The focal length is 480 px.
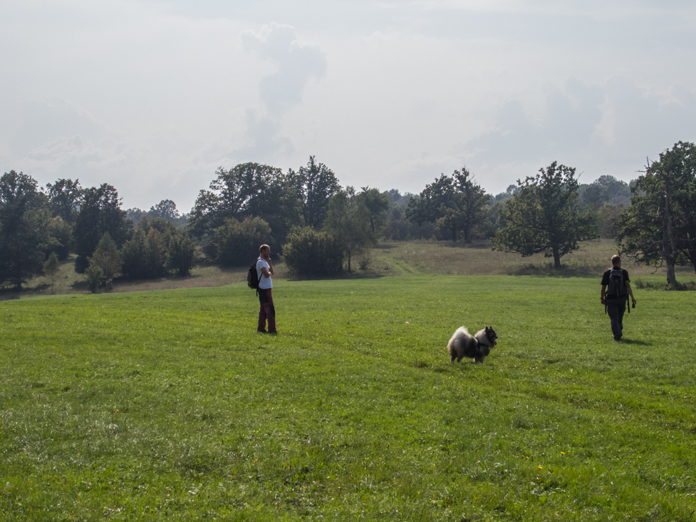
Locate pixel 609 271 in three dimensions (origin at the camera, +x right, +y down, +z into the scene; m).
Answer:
(9.41, 0.39, 17.38)

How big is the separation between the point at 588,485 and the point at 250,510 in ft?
15.4

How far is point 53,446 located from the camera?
7440 millimetres

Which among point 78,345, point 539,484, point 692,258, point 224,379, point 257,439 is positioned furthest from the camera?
point 692,258

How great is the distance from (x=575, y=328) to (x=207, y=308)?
797 inches

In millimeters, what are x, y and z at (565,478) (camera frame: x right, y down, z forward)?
(3132, 3140, 6946)

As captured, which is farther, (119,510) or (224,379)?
(224,379)

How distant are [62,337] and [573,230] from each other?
3090 inches

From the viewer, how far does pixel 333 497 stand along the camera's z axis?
6.44 meters

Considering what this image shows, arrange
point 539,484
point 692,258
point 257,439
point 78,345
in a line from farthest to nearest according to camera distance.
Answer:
point 692,258 → point 78,345 → point 257,439 → point 539,484

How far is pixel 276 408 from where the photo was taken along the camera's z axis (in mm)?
9739

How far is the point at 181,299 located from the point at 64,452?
29.9m

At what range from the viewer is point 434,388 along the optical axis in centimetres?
1140

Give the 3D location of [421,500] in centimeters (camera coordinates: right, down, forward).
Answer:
(97, 319, 636)

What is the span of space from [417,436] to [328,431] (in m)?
1.59

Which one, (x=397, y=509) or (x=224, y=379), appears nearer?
(x=397, y=509)

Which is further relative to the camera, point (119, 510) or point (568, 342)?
point (568, 342)

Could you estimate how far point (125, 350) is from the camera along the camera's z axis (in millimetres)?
14503

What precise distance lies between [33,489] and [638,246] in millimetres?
57855

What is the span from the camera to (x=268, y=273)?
17.9 m

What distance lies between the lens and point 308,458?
7.48 meters

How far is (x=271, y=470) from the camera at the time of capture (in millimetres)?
7071

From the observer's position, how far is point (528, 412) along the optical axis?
9.78m
